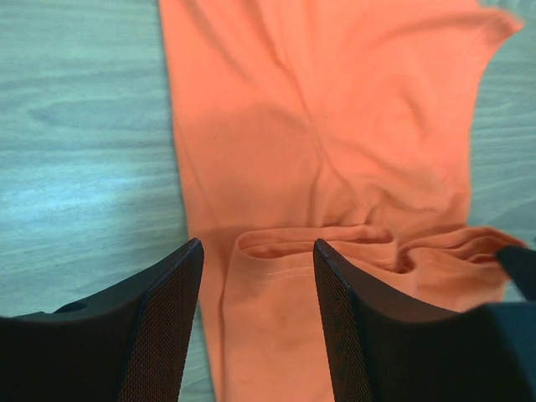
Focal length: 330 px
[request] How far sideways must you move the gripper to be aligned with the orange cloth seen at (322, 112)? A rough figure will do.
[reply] 0.04 m right
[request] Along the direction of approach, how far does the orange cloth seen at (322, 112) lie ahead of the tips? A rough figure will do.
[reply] about 0.09 m
